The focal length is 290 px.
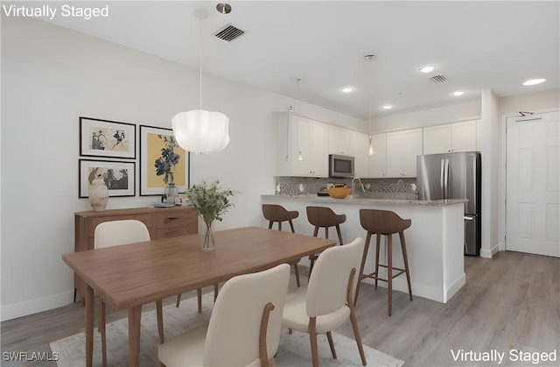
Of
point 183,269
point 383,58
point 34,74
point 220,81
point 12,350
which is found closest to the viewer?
point 183,269

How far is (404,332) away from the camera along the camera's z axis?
2314 millimetres

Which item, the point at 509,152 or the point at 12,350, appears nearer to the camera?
the point at 12,350

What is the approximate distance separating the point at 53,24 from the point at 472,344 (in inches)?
176

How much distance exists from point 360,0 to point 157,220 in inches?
109

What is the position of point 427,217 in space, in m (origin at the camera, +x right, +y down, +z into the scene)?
(1.52, 0.35, 3.02)

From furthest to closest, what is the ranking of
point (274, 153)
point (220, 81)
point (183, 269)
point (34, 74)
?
1. point (274, 153)
2. point (220, 81)
3. point (34, 74)
4. point (183, 269)

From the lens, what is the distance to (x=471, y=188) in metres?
4.64

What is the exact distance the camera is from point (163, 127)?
3.49 meters

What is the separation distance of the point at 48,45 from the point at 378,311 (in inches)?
154

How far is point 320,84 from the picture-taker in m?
4.41

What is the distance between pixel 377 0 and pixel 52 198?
10.9 ft

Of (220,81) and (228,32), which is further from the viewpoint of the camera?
(220,81)

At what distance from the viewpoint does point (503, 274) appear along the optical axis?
3.74 meters

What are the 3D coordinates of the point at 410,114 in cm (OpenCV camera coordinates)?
(269, -142, 601)

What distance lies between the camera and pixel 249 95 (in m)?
4.45

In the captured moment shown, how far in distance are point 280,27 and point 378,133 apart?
14.2ft

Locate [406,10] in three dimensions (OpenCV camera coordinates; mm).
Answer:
(1069, -1458, 2475)

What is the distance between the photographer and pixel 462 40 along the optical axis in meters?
2.97

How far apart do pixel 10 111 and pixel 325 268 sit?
2.93 m

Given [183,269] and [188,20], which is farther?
[188,20]

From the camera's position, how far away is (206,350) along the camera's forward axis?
1087 millimetres

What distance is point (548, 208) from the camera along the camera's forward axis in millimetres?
4551
